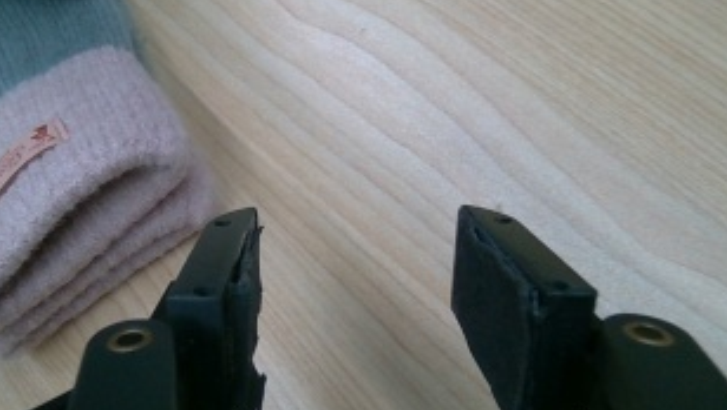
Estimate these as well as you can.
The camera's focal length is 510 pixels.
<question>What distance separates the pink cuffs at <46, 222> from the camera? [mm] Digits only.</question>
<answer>114</answer>
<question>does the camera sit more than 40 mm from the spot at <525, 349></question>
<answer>yes</answer>
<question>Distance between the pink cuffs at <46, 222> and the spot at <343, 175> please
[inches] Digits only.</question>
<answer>3.3</answer>
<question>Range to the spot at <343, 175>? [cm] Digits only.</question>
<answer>15.9</answer>
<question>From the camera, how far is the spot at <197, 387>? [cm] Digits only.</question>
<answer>6.9</answer>
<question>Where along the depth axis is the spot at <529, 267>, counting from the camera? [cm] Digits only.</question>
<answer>7.7</answer>
